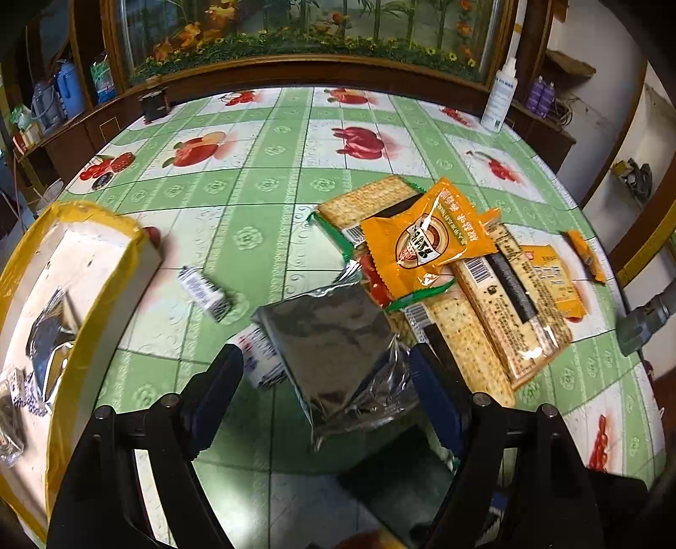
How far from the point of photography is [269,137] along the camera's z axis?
283 millimetres

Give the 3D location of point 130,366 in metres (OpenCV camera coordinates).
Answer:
(-0.127, 0.059, 0.128)

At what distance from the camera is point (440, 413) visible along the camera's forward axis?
75 mm

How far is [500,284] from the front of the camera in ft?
0.478

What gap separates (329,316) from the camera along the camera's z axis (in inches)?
5.07

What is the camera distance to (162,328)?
0.146 metres

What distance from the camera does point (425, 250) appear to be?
15.5 cm

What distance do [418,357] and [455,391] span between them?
1.04 inches

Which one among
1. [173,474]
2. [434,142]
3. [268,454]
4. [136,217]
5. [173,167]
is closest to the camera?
[173,474]

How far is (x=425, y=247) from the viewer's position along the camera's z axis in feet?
0.510

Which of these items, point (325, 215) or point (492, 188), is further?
point (492, 188)

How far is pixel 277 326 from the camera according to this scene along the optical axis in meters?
0.127

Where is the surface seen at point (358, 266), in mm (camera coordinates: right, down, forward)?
(21, -7, 159)

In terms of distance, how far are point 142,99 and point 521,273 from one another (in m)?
0.614

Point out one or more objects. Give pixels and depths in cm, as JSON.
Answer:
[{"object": "yellow-rimmed tray", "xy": [106, 304], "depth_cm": 11.8}, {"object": "white spray bottle", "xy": [499, 97], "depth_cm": 31.8}, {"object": "silver foil packet", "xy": [334, 355], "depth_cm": 11.8}]

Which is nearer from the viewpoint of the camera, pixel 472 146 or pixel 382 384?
pixel 382 384

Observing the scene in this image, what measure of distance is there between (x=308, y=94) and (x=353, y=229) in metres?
0.363

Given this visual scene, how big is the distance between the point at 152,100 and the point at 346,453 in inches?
23.01
